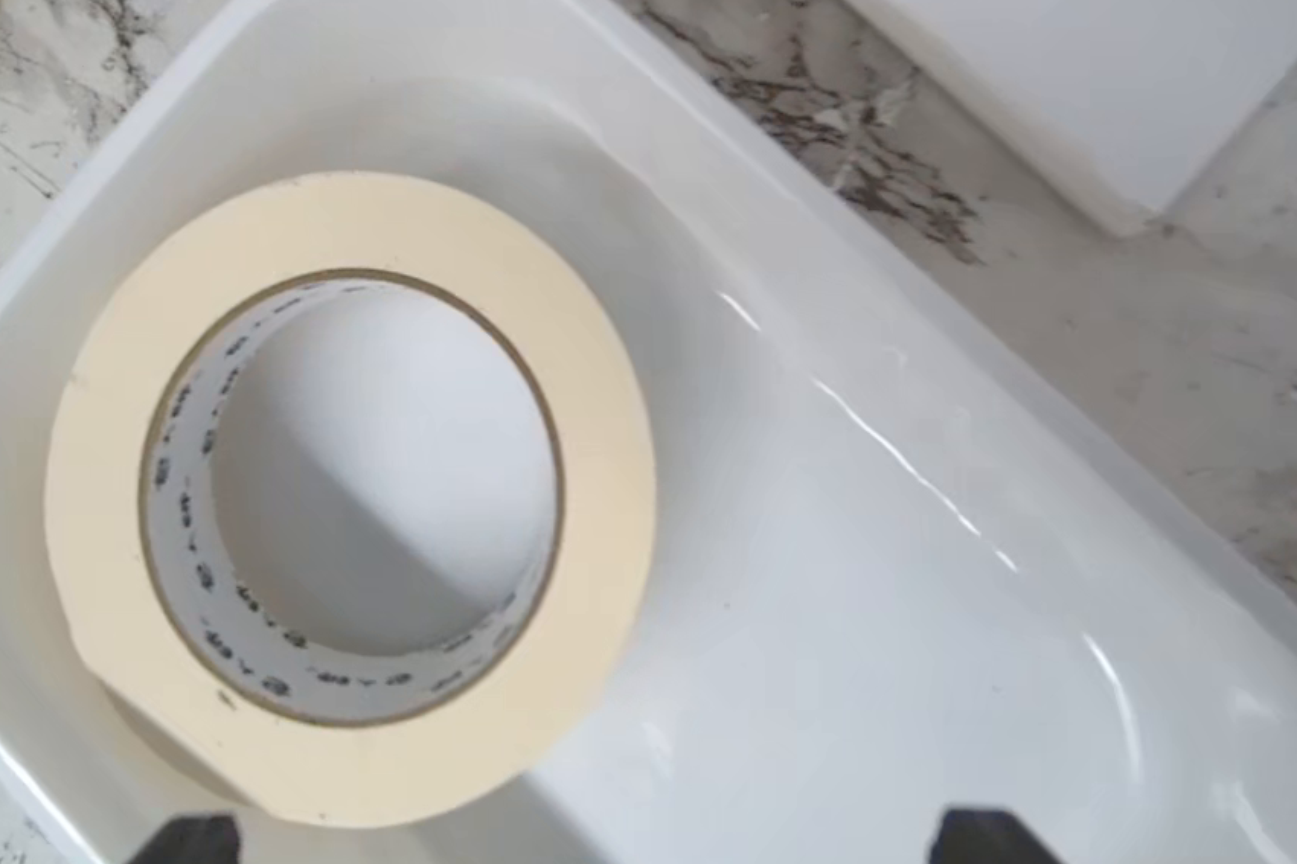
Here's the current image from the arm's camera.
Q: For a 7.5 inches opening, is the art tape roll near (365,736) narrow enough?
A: Yes
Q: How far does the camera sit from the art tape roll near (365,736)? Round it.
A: About 18 centimetres
